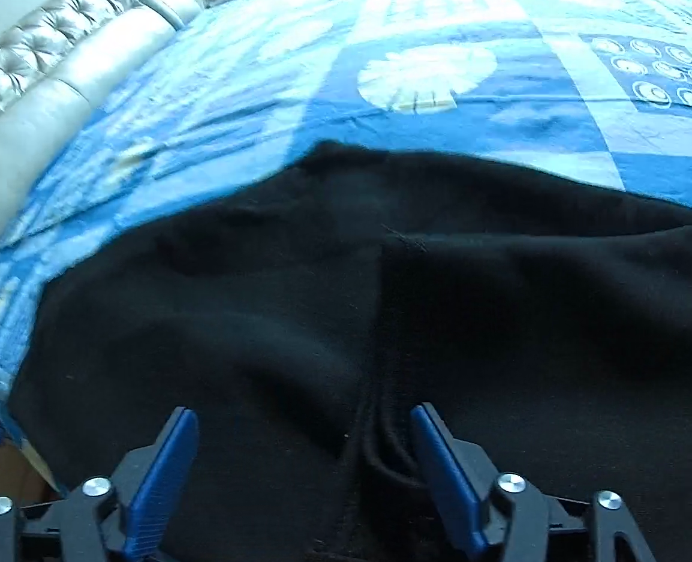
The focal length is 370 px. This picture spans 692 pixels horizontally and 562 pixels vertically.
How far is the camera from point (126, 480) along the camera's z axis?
0.208 feet

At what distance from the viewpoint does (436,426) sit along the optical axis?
0.09 m

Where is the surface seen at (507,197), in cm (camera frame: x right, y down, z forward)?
(7.2, -3.8, 15.1)

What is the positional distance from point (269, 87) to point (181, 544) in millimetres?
416

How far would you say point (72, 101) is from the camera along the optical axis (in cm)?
82.8

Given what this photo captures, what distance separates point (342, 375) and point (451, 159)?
0.12m

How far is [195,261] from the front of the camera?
0.20 m

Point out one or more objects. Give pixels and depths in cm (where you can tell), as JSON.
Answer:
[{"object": "padded beige headboard", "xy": [0, 126]}, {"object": "pants", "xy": [540, 306], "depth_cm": 11.7}]

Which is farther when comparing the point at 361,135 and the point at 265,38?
the point at 265,38

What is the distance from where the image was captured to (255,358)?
14.8 cm

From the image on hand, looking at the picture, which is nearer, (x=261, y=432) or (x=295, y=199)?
(x=261, y=432)

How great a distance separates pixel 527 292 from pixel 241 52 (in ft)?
2.06

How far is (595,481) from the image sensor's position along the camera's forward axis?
0.09 metres

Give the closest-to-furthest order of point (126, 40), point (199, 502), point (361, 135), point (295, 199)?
point (199, 502) → point (295, 199) → point (361, 135) → point (126, 40)

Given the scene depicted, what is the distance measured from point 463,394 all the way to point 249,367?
0.09 metres

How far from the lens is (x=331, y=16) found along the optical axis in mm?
473

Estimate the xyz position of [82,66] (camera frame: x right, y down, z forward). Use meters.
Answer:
(-0.853, -0.772, 0.848)

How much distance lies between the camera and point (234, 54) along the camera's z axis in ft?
1.79
